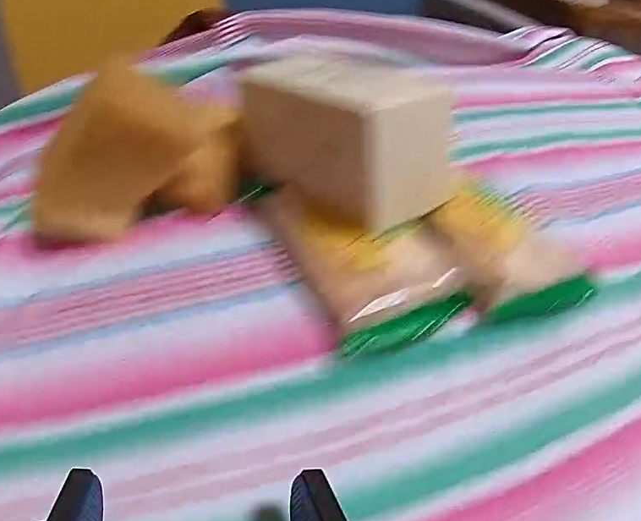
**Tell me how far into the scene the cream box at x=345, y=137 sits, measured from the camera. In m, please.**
I'd say 0.195 m.

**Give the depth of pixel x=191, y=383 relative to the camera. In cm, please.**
It's roughly 17.0 cm from the lens.

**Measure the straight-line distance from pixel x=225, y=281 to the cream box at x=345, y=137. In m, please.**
I'd say 0.077 m.

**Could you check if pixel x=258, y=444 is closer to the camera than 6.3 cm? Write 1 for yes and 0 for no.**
0

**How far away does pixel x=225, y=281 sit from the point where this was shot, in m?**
I'd say 0.215 m.

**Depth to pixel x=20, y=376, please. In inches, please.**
Approximately 6.6 in.

